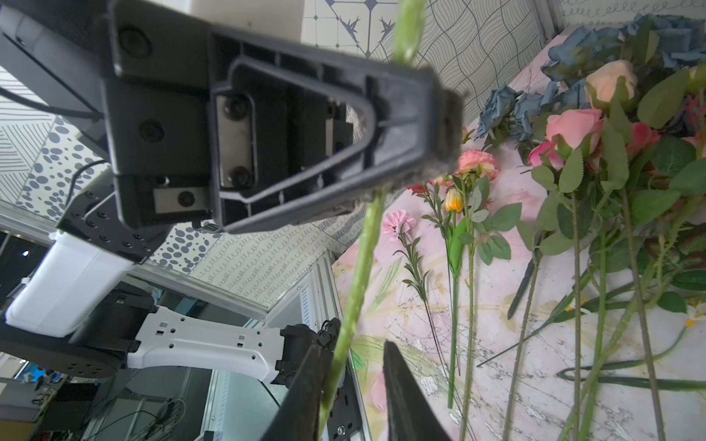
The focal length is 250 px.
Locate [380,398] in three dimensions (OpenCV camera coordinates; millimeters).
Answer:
(52, 281, 407)

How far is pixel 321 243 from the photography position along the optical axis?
71.2 cm

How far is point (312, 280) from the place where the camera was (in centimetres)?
70.2

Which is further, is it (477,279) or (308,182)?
(477,279)

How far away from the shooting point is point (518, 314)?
1.087ft

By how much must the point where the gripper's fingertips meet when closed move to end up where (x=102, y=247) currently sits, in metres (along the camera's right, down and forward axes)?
(-0.213, -0.025, 0.116)

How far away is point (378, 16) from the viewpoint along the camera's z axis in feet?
1.518

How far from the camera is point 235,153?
0.084 m

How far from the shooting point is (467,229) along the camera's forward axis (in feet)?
1.343

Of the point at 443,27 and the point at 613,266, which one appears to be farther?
the point at 443,27

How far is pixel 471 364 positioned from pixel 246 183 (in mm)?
384

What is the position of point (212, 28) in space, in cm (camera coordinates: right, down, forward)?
(-4.2, -5.3, 7.5)

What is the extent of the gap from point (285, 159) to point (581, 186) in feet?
1.192

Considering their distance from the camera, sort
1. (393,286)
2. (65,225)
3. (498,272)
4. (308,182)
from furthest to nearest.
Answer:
1. (393,286)
2. (498,272)
3. (65,225)
4. (308,182)

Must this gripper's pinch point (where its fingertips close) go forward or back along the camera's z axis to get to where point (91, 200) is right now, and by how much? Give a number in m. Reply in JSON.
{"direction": "forward", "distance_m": 0.107}

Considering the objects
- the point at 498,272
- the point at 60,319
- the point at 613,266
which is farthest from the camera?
the point at 498,272

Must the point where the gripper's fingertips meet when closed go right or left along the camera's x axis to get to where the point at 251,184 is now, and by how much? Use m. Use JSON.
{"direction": "left", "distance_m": 0.035}

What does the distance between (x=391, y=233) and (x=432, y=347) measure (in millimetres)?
221

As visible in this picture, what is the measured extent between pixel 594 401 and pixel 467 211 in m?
0.260

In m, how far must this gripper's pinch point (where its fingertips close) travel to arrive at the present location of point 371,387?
0.405

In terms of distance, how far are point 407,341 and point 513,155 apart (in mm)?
363

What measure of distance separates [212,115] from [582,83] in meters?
0.510

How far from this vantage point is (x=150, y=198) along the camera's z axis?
0.284ft

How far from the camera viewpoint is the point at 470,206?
444mm

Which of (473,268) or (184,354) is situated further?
(473,268)

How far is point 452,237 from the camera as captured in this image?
433mm

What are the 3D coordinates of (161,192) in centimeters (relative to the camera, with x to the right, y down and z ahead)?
(-6.7, -0.8, 8.8)
